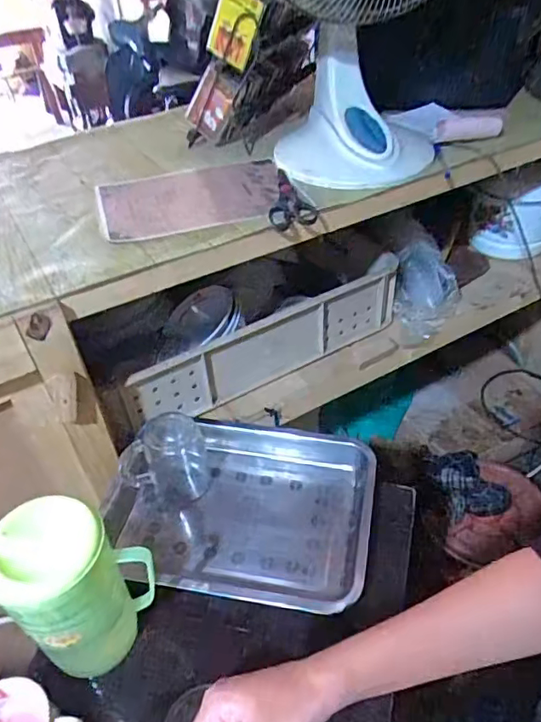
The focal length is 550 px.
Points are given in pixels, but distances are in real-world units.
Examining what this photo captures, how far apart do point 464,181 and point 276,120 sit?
1.469ft

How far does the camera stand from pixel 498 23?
3.668 ft

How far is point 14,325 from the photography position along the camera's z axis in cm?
63.4

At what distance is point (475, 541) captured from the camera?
3.909 feet

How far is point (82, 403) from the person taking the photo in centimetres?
73.3

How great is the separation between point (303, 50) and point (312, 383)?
86.6 cm

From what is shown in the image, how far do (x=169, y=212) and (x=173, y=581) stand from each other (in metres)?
0.52

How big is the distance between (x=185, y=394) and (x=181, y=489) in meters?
0.17

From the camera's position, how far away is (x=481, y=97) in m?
1.43

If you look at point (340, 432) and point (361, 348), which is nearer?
point (361, 348)

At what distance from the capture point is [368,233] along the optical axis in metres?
1.11

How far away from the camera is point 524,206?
1244 mm

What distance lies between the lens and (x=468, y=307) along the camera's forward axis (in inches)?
45.57

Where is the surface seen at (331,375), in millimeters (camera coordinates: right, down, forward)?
(114, 28, 1030)

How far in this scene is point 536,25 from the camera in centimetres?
123.8

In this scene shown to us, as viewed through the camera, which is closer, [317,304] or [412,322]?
[317,304]

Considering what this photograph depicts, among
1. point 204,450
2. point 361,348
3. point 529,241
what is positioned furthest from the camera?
point 529,241

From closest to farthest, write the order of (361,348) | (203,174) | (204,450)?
(204,450) < (203,174) < (361,348)

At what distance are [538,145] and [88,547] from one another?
101.5 centimetres

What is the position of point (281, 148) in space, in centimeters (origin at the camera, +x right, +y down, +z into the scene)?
(1.8, -36.2, 93.8)

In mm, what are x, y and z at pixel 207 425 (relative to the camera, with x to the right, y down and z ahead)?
(-94, 96, 824)

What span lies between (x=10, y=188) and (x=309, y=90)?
619 millimetres

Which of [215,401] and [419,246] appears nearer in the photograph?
[215,401]
